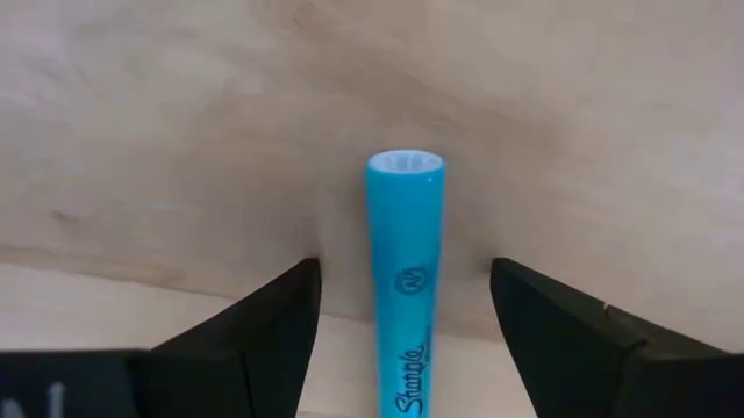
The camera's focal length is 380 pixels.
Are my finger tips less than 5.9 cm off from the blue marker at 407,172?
yes

